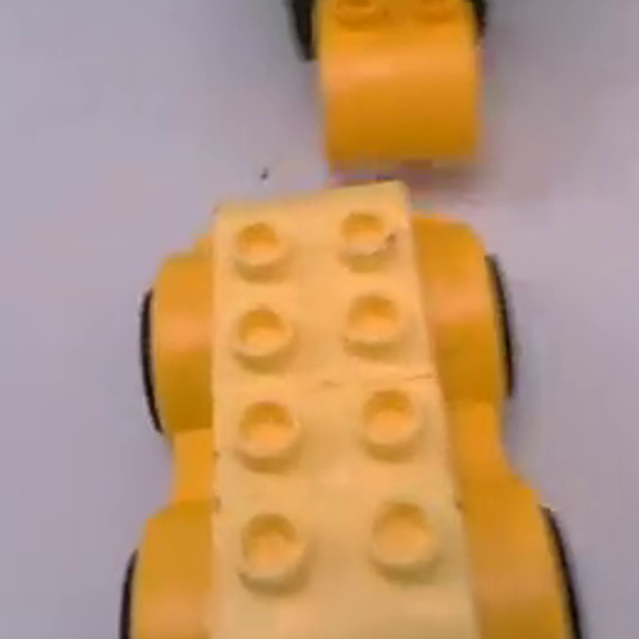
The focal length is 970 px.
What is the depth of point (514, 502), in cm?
12.7
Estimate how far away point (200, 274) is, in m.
0.15
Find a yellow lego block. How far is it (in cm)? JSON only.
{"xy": [394, 13], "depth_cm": 19.9}
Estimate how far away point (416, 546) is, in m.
0.12
